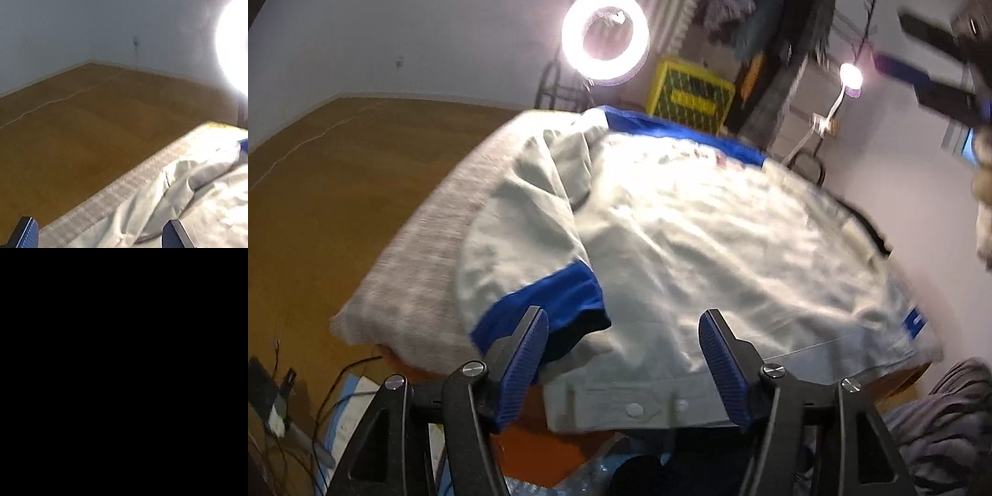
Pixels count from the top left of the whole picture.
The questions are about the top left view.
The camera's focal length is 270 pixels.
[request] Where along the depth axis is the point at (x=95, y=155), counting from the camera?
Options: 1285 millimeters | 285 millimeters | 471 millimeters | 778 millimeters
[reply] 1285 millimeters
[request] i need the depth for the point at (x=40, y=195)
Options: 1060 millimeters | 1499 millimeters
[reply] 1060 millimeters
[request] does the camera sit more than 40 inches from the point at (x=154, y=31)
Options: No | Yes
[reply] Yes
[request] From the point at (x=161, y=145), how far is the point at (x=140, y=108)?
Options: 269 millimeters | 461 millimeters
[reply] 461 millimeters
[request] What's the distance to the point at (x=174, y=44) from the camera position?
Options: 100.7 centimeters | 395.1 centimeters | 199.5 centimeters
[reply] 199.5 centimeters
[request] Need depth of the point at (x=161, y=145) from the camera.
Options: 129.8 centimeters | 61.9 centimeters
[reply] 129.8 centimeters
